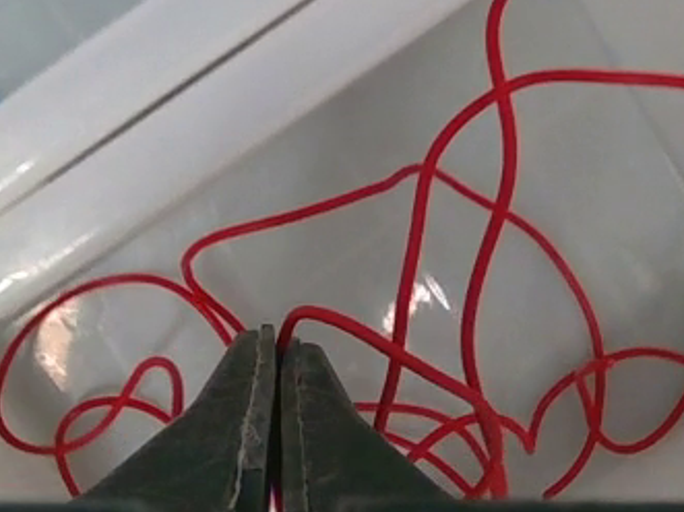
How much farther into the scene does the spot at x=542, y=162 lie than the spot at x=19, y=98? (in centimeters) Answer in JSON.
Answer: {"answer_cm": 8.4}
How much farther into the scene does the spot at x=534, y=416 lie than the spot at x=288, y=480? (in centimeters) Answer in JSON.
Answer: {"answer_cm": 10.5}
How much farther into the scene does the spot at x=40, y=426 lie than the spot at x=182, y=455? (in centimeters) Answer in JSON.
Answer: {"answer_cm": 9.3}
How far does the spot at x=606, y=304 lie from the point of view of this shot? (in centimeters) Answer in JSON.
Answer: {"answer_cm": 19.1}
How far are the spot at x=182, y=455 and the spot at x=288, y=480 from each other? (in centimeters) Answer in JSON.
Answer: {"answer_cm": 1.2}
